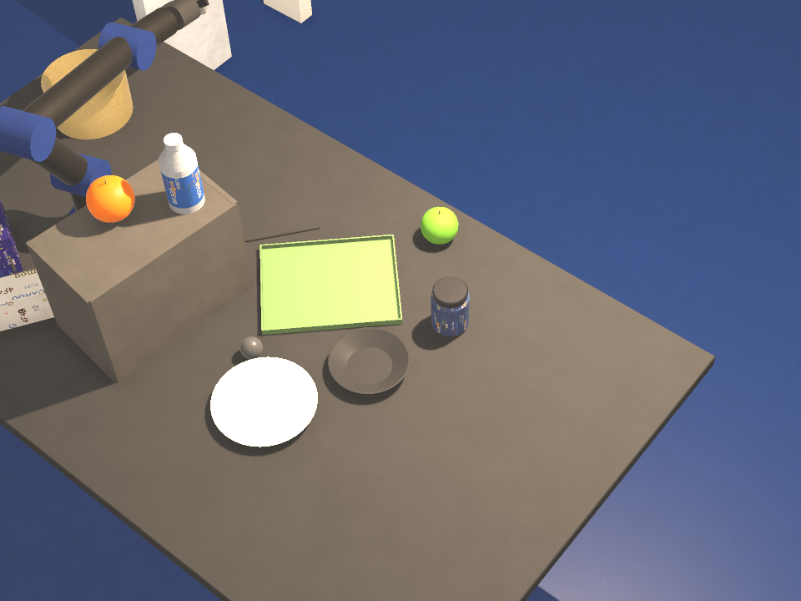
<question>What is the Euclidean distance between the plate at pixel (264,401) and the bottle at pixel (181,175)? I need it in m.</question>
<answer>roughly 0.41 m</answer>
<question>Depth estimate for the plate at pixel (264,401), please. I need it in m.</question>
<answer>Somewhere near 2.22 m.</answer>
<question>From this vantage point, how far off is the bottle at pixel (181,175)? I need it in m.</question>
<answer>Looks like 2.12 m.</answer>
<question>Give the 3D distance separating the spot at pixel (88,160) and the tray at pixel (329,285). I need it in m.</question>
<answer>I'd say 0.49 m.</answer>
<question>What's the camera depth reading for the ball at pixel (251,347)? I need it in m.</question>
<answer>Close to 2.25 m.</answer>
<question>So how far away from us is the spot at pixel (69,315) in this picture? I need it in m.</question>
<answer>2.23 m from the camera.</answer>
